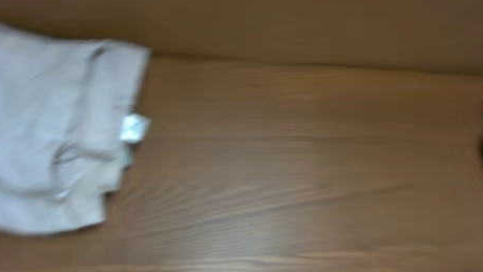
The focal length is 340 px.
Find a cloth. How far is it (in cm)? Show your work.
Location: (22, 100)
Edges: (5, 230), (37, 36)
Size in the image = sqrt((37 - 5)**2 + (230 - 36)**2) = 197 px
True size ~ 27.0 cm
Depth = focal length * true size / size in the image = 340 * 27.0 / 197 = 46.6 cm
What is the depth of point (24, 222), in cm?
45.4
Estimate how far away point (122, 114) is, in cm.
49.9
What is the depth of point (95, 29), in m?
0.558
